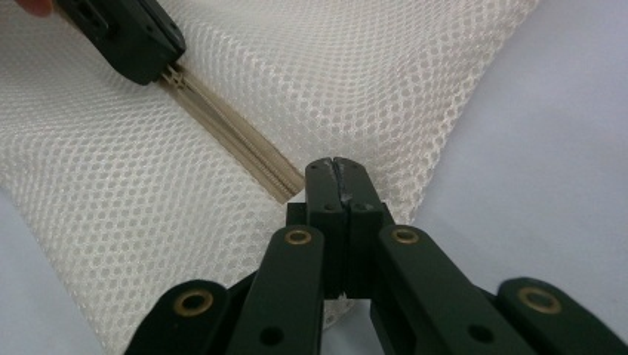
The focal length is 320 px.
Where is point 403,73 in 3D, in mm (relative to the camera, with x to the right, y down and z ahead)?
(29, -33, 102)

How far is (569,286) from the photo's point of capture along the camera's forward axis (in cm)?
9.1

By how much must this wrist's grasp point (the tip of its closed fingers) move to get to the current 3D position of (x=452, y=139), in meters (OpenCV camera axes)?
(0.044, -0.021, 0.009)

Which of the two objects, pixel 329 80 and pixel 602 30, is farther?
pixel 602 30

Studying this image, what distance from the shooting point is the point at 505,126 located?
12.2 cm

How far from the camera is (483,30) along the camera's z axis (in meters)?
0.103

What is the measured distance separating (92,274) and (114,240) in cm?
1.0

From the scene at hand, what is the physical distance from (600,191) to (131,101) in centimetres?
17.3

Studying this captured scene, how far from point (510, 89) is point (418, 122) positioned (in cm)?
6.0

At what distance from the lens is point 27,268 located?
117 millimetres

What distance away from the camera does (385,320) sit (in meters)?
0.067

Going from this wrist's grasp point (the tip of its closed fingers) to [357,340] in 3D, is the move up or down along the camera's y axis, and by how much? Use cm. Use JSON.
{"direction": "down", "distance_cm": 3.6}

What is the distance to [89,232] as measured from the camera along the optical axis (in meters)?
0.096

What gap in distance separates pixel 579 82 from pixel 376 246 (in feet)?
0.403

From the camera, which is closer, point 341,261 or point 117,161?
point 341,261

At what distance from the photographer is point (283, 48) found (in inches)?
4.84

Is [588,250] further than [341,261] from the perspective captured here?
Yes

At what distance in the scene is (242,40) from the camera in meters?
0.128

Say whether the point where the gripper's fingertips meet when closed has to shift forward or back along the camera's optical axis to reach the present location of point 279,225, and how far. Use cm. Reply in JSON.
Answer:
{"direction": "back", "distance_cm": 2.1}

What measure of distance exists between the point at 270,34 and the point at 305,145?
0.057m

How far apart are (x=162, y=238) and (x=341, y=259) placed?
55 mm

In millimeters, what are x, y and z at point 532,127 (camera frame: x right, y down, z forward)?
(82, -18, 120)

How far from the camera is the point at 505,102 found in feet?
0.418

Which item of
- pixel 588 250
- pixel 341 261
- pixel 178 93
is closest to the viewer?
pixel 341 261

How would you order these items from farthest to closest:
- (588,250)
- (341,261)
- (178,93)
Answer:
(178,93)
(588,250)
(341,261)

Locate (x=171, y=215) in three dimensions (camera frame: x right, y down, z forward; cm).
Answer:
(-4.3, 1.2, 9.8)

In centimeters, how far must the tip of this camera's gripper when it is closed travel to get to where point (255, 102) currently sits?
4.4
